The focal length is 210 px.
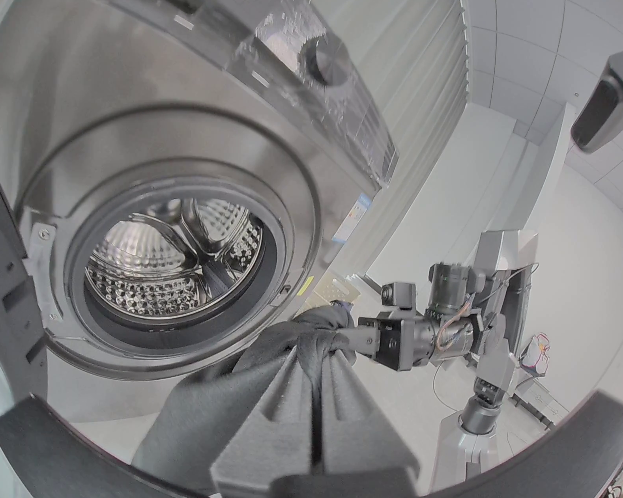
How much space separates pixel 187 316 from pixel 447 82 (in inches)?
95.12

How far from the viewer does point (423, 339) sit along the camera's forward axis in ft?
0.652

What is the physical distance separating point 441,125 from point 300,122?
231.9 cm

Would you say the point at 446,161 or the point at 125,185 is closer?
the point at 125,185

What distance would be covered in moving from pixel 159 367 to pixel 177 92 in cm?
42.3

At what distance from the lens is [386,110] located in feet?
3.416

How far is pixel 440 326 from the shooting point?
207 mm

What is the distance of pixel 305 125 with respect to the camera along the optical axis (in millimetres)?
210

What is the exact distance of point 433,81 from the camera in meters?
1.163

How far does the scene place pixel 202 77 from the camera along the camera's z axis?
11.9cm

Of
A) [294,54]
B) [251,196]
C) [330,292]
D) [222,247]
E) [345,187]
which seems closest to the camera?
[294,54]

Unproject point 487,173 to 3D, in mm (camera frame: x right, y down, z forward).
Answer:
(2069, -851, 1845)

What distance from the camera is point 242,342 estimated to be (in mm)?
426

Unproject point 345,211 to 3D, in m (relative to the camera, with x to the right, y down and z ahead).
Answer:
(0.064, -0.070, 0.380)

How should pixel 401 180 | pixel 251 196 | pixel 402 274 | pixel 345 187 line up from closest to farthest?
pixel 251 196, pixel 345 187, pixel 401 180, pixel 402 274

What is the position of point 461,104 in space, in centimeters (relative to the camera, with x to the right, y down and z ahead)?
(183.9, -173.4, 178.4)

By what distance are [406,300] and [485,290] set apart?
119mm

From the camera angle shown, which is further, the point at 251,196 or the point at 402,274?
the point at 402,274

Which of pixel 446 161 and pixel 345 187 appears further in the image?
pixel 446 161

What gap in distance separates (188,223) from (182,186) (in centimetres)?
36.9

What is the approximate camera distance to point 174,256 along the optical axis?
1.716 ft

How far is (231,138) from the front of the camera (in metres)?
0.178

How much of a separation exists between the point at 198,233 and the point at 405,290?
525 mm
